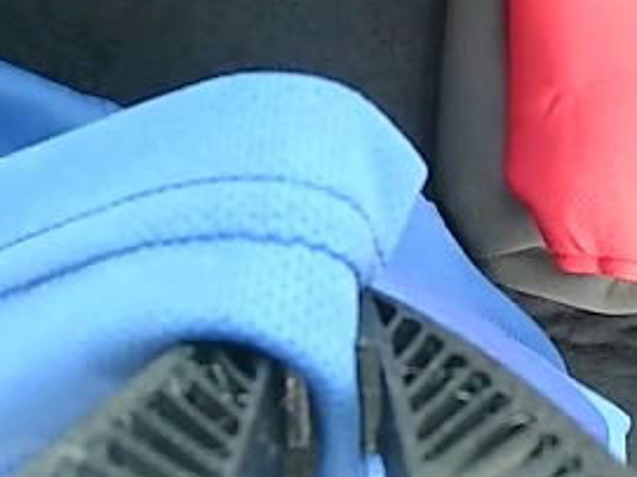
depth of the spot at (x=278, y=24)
26.9 cm
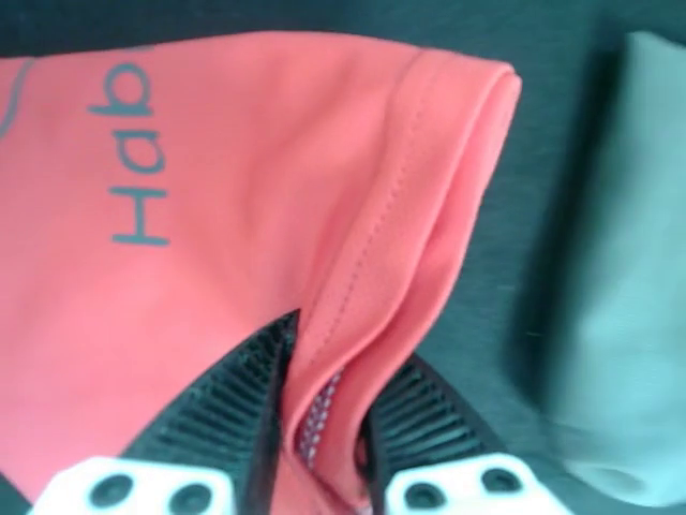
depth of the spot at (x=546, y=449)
19.4 cm
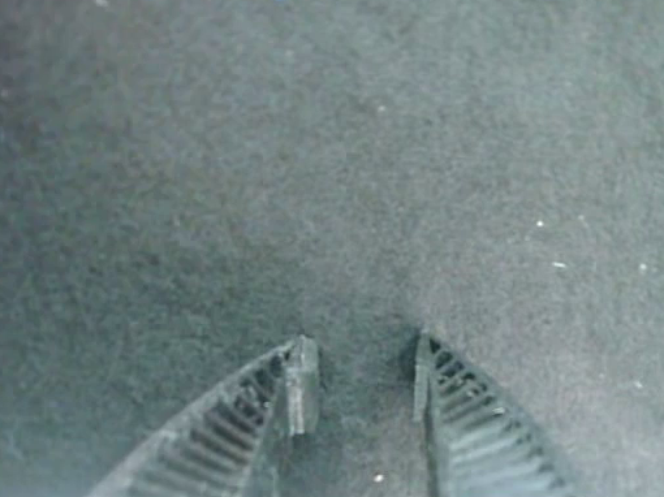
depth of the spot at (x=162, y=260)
12.9 cm
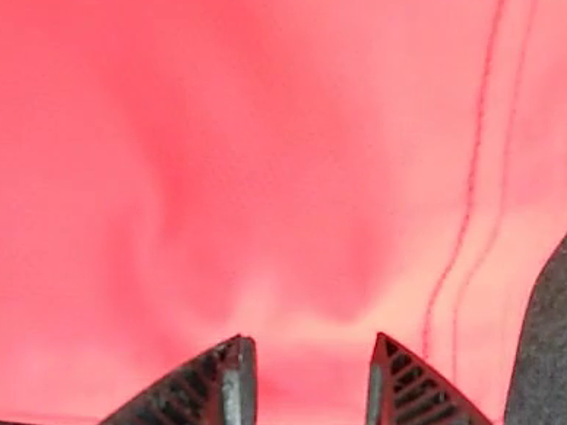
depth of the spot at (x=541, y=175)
14.5 cm
